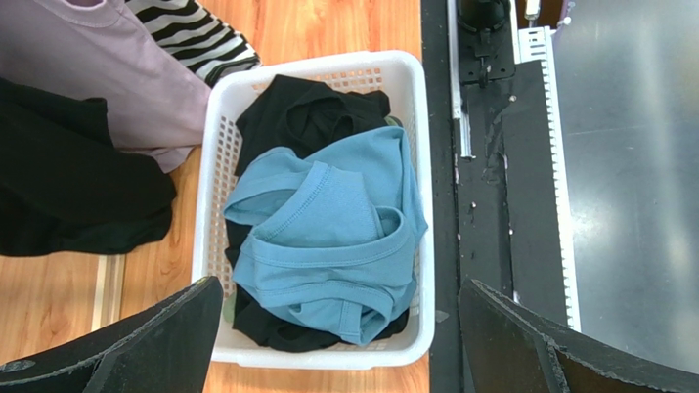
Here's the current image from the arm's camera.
Fingertips to the white basket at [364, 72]: how far?
Around 41.4 cm.
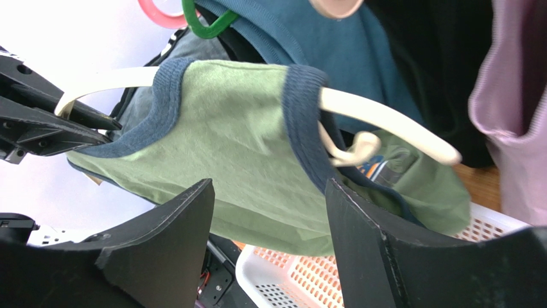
Fingertips to the white basket at [286, 280]: how far?
Around 41.4 cm.
